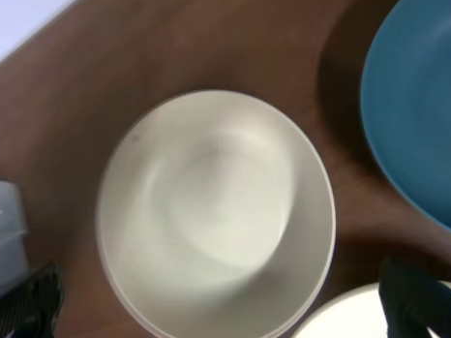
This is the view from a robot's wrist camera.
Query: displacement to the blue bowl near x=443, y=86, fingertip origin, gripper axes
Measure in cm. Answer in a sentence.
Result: I'd say 16.8 cm right, 2.7 cm up and 16.1 cm forward.
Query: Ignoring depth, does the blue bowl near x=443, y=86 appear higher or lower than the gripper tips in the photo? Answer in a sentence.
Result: The blue bowl near x=443, y=86 is higher in the photo.
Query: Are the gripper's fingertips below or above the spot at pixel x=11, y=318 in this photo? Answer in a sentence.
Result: In the photo, the gripper's fingertips are above the spot at pixel x=11, y=318.
